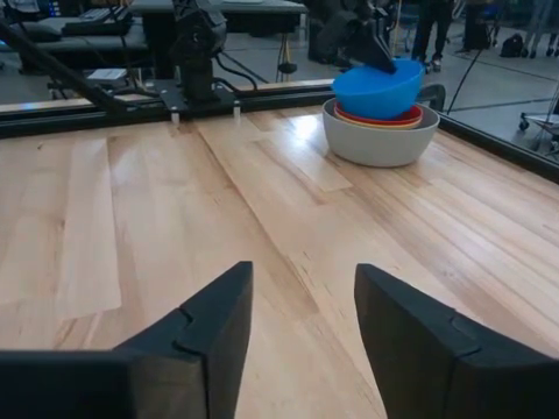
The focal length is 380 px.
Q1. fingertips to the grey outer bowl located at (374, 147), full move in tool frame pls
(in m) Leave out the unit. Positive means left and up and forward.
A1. (-0.114, -0.037, 0.387)

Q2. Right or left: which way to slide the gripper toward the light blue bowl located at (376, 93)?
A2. right

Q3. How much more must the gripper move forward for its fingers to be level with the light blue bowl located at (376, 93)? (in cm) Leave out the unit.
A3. 39.4

